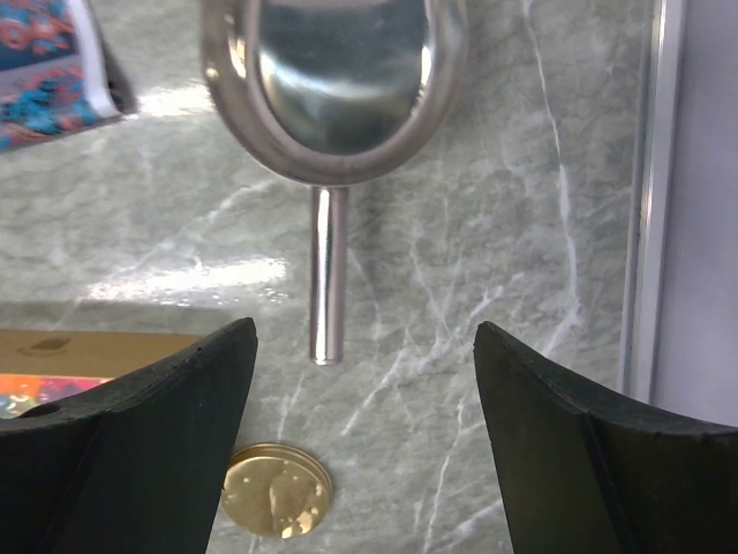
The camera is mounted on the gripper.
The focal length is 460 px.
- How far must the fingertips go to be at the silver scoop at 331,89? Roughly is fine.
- 15 cm
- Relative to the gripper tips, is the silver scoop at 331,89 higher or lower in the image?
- higher
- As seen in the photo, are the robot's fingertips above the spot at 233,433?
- yes
